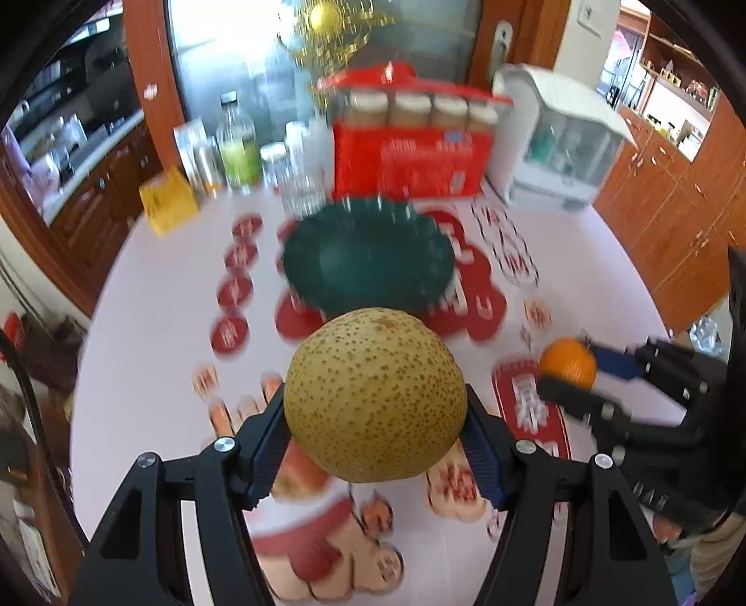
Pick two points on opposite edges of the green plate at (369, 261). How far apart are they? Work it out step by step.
True size: about 24.2 cm
Edge pixels: (280, 258), (455, 257)
Apparent size = sqrt((455 - 280)^2 + (258 - 257)^2) = 175 px
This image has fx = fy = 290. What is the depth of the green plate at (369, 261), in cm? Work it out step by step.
Depth = focal length * true size / apparent size = 290 * 24.2 / 175 = 40.1 cm
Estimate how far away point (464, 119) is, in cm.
36.1
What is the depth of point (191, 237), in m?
0.42
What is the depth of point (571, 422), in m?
0.29
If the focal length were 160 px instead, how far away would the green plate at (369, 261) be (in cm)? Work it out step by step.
Depth = focal length * true size / apparent size = 160 * 24.2 / 175 = 22.1 cm
